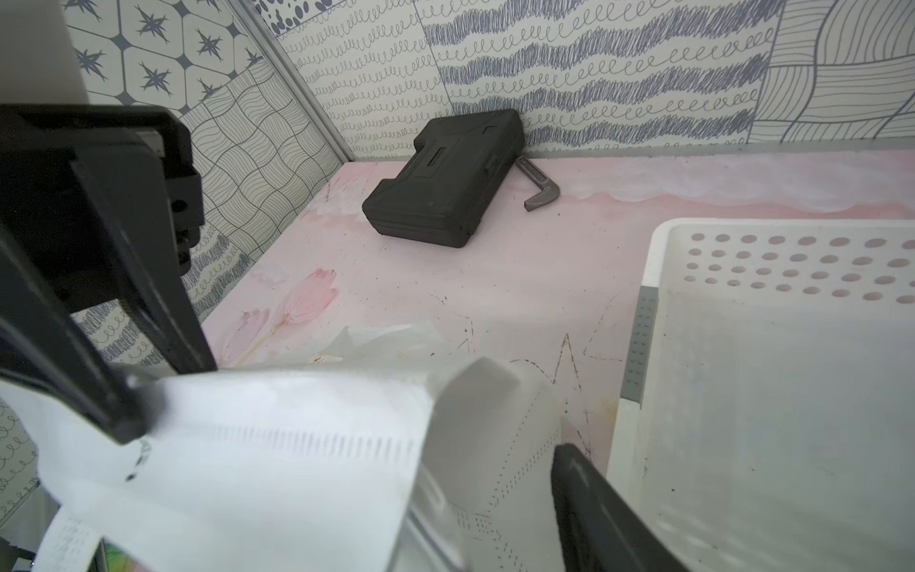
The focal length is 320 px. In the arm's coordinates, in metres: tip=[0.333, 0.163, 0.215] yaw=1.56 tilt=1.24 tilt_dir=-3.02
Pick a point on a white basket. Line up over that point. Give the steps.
White basket: pixel (764, 447)
Where the gripper would land: (550, 546)
Offset right in the picture ≈ 0.154 m
Offset up in the picture ≈ 0.047 m
Picture right, in the arm's axes = (cos(yaw), sin(yaw)) = (cos(1.56), sin(1.56)) = (0.011, 1.000)
Picture up, in the arm's axes = (-sin(yaw), cos(yaw)) = (-1.000, 0.011)
Move = offset right · picture right + offset up · picture up = 0.154 · (0.011, 1.000) + 0.047 · (-1.000, 0.011) = (-0.045, 0.155) m
Goal = tip + move = (0.333, 0.163) + (-0.045, 0.155) = (0.288, 0.318) m
Length of the move = √((-0.045)² + 0.155²) = 0.161 m
Lined up to begin with (within 0.02 m)? 0.161 ≥ 0.02, so no
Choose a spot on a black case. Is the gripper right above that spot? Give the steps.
Black case: pixel (427, 205)
Where the gripper would land: (550, 546)
Offset right in the picture ≈ -0.090 m
Offset up in the picture ≈ 0.338 m
Picture right, in the arm's axes = (cos(yaw), sin(yaw)) = (cos(1.56), sin(1.56)) = (0.011, 1.000)
Picture up, in the arm's axes = (-sin(yaw), cos(yaw)) = (-1.000, 0.011)
Move = offset right · picture right + offset up · picture up = -0.090 · (0.011, 1.000) + 0.338 · (-1.000, 0.011) = (-0.339, -0.086) m
Goal = tip + move = (0.333, 0.163) + (-0.339, -0.086) = (-0.006, 0.077) m
Length of the move = √((-0.339)² + (-0.086)²) = 0.350 m
Lined up (within 0.02 m)? 0.350 ≥ 0.02, so no
